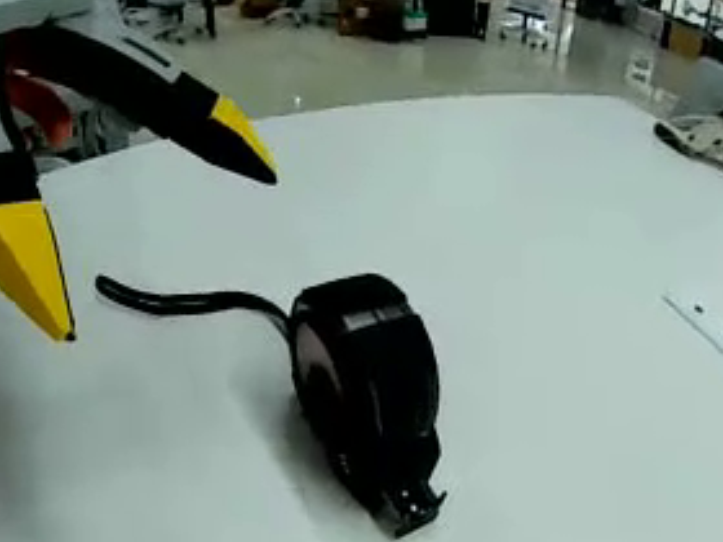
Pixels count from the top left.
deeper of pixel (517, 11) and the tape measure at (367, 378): pixel (517, 11)
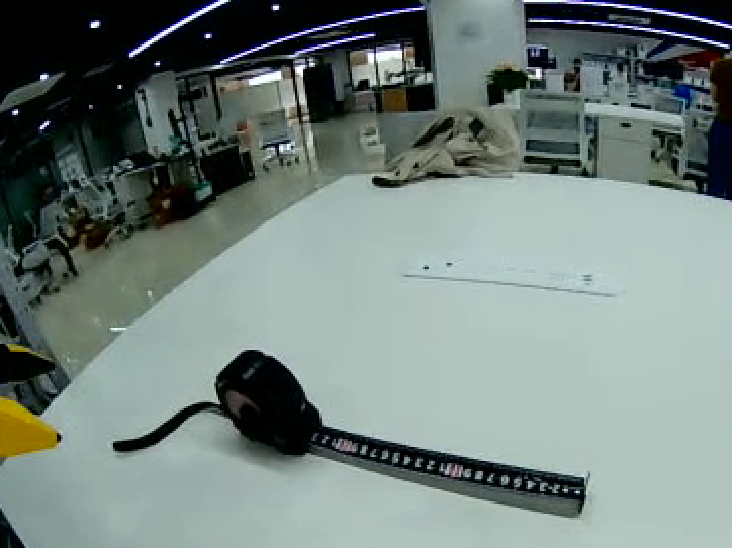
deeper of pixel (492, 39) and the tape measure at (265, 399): pixel (492, 39)
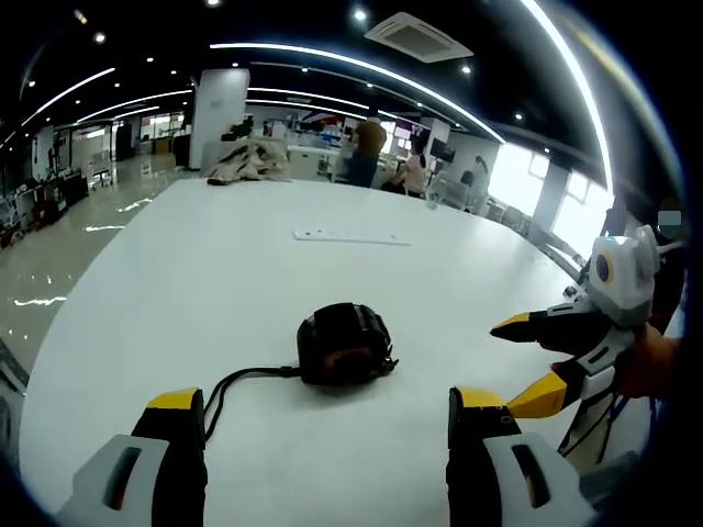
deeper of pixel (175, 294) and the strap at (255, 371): pixel (175, 294)
